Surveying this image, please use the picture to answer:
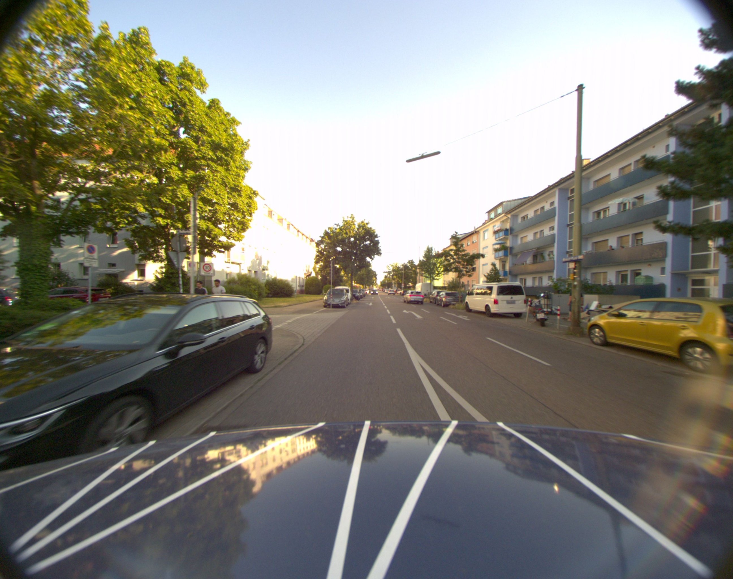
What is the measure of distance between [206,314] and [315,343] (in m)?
4.46

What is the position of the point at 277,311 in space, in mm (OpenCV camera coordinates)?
(-6126, 1300, 17445)

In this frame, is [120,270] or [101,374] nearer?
[101,374]

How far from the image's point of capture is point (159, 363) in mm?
2680

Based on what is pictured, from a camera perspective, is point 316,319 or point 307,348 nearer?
point 307,348

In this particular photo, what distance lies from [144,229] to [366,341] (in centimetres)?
1650

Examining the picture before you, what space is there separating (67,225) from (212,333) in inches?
424

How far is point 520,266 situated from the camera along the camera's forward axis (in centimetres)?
3479

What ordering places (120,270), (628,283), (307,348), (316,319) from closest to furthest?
(307,348) < (316,319) < (628,283) < (120,270)

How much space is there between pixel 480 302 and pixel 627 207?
1638 cm

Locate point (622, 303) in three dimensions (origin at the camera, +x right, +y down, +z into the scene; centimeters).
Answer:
(1276, 57, 1292)

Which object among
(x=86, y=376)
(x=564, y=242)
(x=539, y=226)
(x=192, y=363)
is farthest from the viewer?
(x=539, y=226)

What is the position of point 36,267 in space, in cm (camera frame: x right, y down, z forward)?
(-1232, -94, 956)

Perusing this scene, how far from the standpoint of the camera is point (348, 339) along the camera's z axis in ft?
27.4

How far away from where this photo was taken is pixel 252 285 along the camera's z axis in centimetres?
2283

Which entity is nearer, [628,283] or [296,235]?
[628,283]

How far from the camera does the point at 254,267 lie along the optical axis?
29.4 metres

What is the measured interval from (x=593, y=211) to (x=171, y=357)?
31.3 metres

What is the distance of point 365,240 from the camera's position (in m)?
29.2

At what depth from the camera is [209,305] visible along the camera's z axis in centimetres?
430

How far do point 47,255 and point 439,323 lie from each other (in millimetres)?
16049

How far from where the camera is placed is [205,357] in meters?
3.29

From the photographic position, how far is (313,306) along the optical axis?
22.9m
